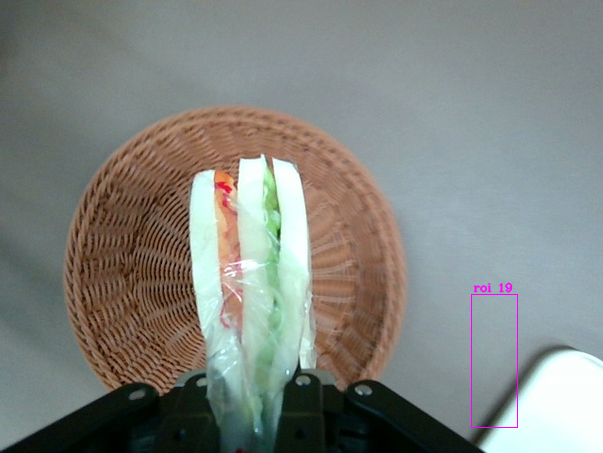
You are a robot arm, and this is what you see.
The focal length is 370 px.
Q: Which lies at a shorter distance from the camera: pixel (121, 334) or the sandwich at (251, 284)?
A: The sandwich at (251, 284)
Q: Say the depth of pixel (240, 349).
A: 12.3 centimetres
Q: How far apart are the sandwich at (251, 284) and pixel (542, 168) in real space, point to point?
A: 32.1 centimetres
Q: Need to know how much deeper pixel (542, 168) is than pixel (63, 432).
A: 24.0 centimetres
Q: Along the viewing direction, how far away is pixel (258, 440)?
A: 11.2 centimetres
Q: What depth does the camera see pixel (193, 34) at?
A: 34.7 centimetres
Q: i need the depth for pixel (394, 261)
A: 29.8 centimetres
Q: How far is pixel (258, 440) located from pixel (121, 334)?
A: 27.7 centimetres
